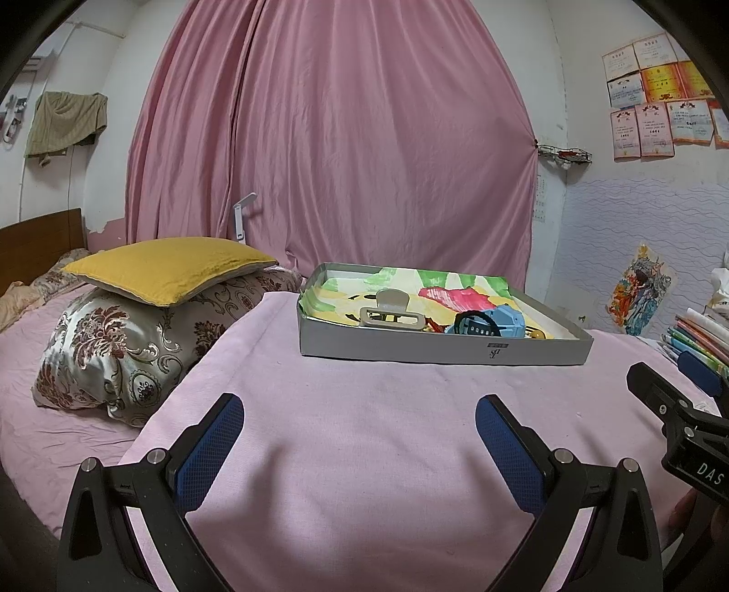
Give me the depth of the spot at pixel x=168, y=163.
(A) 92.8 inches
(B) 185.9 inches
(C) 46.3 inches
C
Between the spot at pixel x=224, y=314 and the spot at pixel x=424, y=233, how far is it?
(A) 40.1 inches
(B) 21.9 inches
A
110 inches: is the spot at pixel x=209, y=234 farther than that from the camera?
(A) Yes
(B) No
B
